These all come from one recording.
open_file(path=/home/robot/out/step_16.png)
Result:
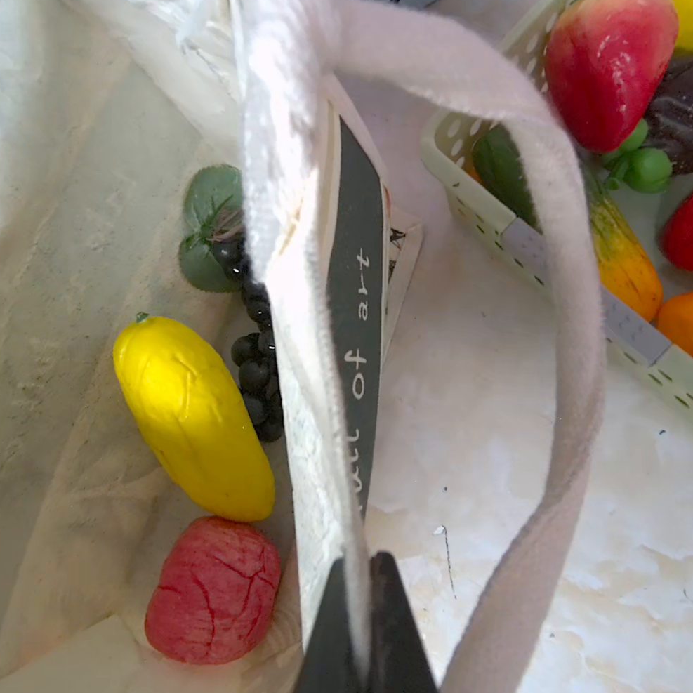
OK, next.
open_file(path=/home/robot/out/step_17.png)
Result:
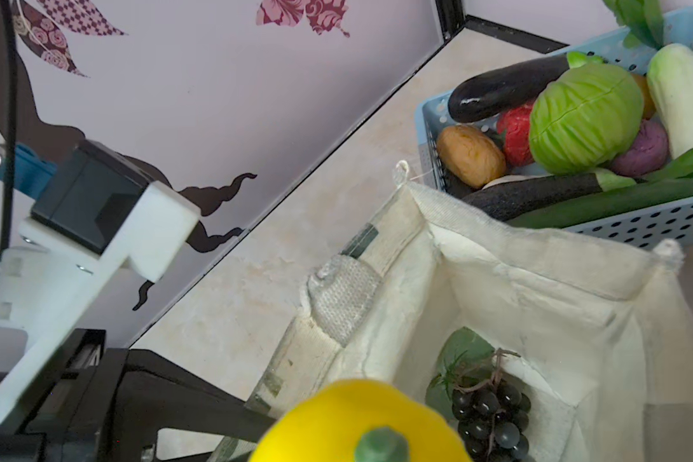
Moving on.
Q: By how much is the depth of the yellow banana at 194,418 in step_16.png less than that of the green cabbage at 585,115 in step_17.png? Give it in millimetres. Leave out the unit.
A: 136
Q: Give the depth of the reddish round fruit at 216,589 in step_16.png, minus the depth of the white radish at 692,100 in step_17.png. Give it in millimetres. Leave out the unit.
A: -154
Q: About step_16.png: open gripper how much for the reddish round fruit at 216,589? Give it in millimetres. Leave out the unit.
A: 61
